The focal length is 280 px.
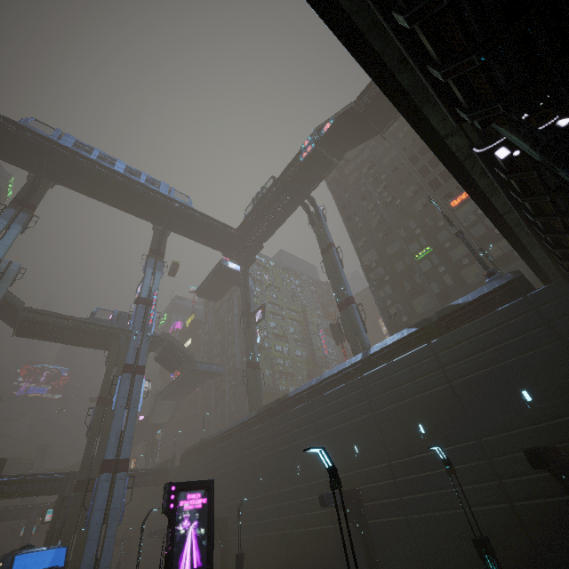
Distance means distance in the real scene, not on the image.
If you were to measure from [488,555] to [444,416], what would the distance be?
7356 millimetres

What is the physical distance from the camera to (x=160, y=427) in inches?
2446

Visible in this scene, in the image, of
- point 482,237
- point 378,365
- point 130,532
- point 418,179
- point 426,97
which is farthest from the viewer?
point 130,532

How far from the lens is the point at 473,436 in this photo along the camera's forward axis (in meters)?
16.1

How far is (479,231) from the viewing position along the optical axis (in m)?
28.9

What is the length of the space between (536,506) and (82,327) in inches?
1978

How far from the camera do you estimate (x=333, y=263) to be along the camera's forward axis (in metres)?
35.9

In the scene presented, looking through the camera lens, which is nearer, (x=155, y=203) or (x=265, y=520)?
(x=265, y=520)

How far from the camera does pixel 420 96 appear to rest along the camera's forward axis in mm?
7344

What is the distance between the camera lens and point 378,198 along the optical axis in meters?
41.1

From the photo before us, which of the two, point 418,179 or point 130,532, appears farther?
point 130,532

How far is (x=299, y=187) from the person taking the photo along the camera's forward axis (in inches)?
1656

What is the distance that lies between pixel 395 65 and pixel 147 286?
124ft

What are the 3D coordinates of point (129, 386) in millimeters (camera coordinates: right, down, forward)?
(-16223, 10645, 29750)

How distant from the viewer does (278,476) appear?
26.5 meters

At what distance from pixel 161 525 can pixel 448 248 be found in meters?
53.0

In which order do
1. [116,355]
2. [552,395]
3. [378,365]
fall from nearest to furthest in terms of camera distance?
[552,395] → [378,365] → [116,355]

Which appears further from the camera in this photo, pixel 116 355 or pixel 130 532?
pixel 130 532

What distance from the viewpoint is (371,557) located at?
17719mm

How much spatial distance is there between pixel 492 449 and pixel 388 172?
126 feet

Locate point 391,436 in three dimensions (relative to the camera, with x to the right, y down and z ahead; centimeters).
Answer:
(739, 1046, 1962)

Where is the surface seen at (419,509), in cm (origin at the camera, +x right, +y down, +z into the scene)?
(797, 1334, 1684)

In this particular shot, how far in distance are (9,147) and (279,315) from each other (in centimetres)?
5423
